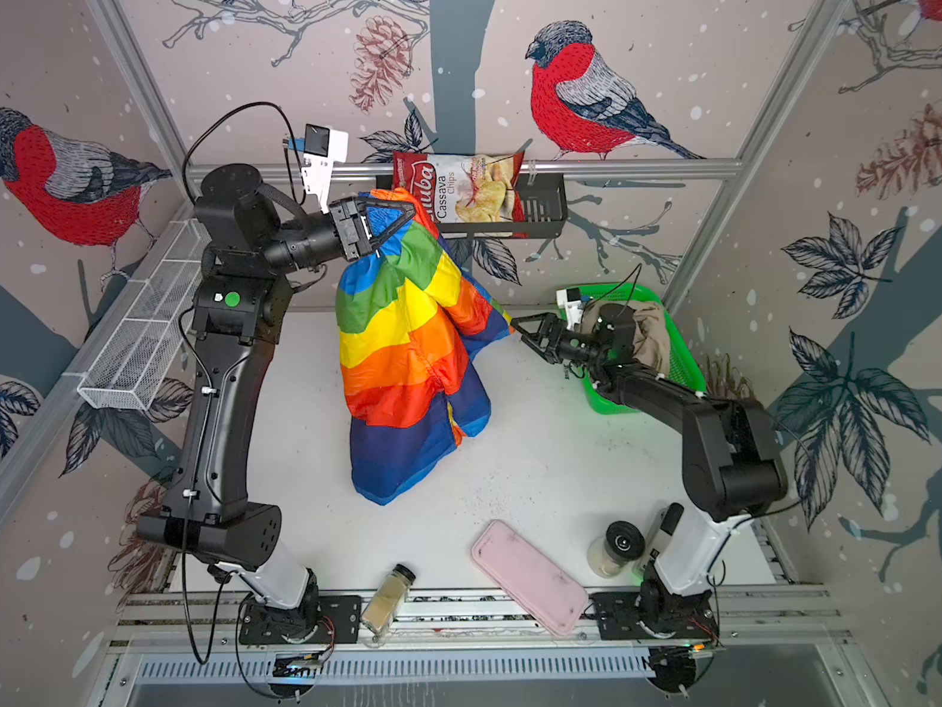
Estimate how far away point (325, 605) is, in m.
0.752
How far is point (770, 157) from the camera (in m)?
0.915
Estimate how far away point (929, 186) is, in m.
0.594
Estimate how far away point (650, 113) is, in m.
0.905
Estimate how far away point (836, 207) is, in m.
0.735
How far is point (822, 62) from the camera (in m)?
0.791
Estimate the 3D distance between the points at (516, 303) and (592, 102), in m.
0.546
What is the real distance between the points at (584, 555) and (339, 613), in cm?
45.5
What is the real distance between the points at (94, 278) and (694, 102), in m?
1.171
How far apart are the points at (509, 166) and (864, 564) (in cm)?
91.5
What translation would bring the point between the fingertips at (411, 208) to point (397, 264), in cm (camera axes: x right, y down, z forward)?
-1.8, 6.7, 1.1
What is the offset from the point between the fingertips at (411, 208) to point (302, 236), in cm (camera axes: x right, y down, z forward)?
-11.7, 4.8, -5.5
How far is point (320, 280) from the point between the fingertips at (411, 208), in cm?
14.2
